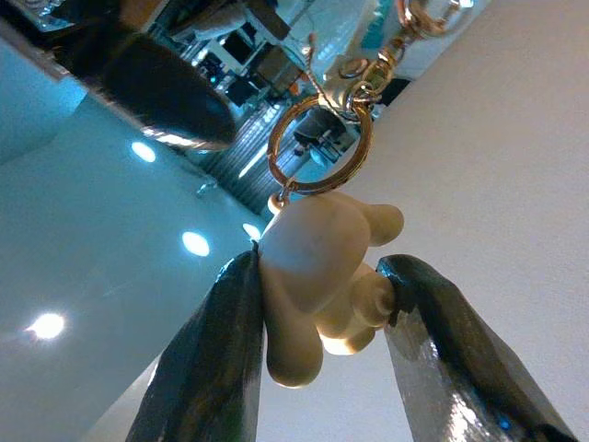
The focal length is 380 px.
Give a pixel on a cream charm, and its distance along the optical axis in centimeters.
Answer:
(317,277), 8.5 centimeters

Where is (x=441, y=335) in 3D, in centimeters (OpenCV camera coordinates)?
(2.7, 2.1, 7.0)

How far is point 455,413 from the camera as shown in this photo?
0.207 feet

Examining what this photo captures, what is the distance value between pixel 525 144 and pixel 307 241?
46.8 cm

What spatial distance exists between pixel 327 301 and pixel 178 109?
9.1 centimetres

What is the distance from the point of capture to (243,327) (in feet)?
0.232

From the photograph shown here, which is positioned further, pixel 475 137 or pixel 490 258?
pixel 475 137

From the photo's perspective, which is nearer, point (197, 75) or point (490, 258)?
point (197, 75)

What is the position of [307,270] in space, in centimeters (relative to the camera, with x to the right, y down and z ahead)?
(0.2, 1.1, 8.6)

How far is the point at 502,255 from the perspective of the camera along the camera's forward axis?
397 millimetres

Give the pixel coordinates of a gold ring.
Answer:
[317, 143]

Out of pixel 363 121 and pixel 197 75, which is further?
pixel 197 75

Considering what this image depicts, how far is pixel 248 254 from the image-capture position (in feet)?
0.303

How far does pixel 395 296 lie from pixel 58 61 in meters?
0.132

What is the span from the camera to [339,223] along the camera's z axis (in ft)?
0.295

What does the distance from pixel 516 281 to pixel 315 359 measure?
14.09 inches

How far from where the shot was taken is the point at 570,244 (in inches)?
13.86

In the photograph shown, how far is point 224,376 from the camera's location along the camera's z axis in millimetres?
63

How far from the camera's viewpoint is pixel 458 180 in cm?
50.4
